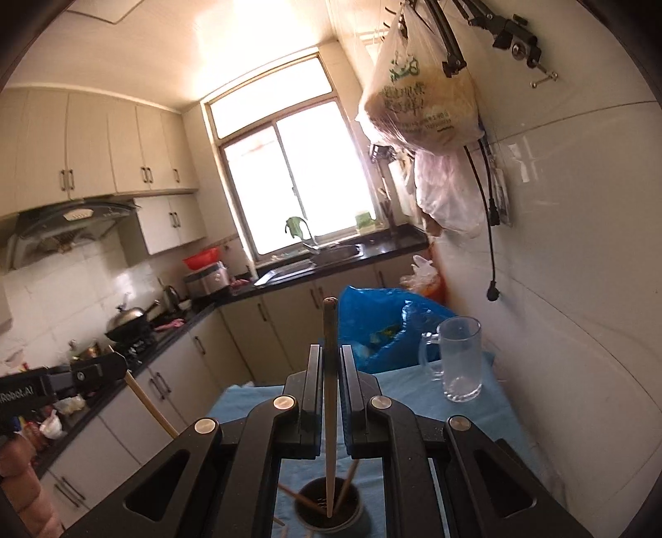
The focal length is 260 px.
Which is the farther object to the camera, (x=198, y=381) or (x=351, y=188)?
(x=351, y=188)

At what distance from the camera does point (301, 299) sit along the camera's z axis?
156.2cm

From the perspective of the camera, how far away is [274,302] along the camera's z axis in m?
1.597

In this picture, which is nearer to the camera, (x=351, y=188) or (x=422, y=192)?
(x=422, y=192)

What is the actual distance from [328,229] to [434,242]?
3.414 feet

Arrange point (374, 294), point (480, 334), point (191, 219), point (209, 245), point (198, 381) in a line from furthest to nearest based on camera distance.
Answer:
point (209, 245), point (191, 219), point (198, 381), point (374, 294), point (480, 334)

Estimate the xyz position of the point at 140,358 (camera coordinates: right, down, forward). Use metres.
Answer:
(-0.934, 0.359, 0.990)

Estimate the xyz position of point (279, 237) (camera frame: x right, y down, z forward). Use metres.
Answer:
(-0.400, -0.425, 2.136)

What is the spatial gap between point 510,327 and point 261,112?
7.566 ft

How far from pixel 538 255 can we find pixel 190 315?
172.2 cm

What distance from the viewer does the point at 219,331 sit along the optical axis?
1631mm

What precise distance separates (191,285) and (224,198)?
83.4cm

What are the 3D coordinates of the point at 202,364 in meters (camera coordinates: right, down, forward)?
(-0.755, 0.474, 1.363)

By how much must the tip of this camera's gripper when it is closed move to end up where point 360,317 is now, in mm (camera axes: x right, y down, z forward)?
(112, 63, 697)

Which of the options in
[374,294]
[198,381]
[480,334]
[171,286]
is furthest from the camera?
[171,286]

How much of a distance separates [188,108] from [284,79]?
96.7 cm

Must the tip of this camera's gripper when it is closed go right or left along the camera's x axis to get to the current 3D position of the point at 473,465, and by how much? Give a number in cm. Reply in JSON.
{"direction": "right", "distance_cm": 3.9}

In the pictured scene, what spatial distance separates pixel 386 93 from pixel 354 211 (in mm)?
1624

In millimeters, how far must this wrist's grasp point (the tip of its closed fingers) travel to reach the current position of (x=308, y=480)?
365

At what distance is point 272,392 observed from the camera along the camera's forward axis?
0.616 metres

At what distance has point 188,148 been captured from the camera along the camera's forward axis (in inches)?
72.62

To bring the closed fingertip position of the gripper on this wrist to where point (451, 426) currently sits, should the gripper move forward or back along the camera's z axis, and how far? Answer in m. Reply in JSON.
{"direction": "back", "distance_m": 0.064}

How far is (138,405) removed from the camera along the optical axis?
2.744 ft

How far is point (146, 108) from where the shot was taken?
1272 mm

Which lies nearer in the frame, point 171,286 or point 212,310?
point 212,310

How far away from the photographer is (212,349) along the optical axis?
1496mm

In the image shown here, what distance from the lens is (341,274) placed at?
4.853 ft
